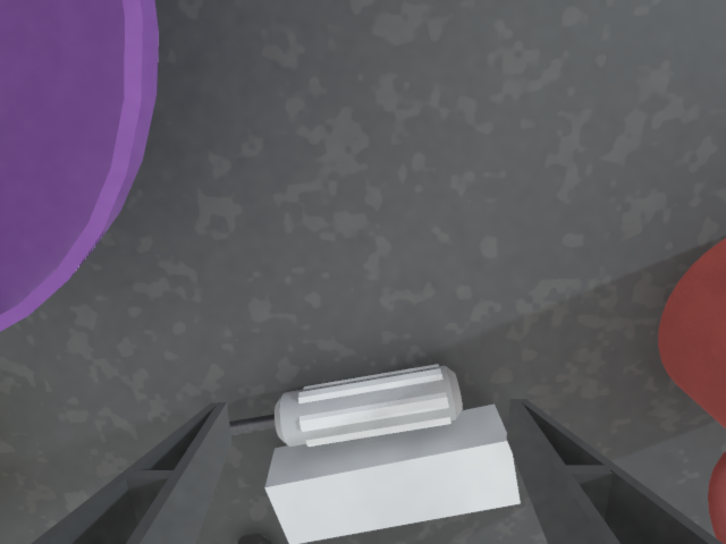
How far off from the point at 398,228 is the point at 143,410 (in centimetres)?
12.3

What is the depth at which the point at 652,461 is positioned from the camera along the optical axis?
0.185 m

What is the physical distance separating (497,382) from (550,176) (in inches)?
3.11

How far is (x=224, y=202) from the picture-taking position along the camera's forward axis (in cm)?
14.5

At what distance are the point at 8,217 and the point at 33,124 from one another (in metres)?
0.029

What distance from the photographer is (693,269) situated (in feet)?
0.499

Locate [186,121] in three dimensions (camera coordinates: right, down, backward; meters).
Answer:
(-0.054, -0.046, -0.136)

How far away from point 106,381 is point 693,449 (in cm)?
23.7

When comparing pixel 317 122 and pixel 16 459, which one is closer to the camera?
pixel 317 122

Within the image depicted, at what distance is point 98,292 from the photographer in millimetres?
156

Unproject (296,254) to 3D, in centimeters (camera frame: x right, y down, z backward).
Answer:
(-2.3, -0.6, -15.1)

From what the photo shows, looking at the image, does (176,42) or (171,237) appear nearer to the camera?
(176,42)

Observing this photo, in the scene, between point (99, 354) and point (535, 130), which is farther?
point (99, 354)

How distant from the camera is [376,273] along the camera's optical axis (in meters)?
0.154

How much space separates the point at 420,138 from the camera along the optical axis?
13.8cm

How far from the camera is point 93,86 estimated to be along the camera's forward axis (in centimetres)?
12.6

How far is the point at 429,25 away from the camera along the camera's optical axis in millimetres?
127
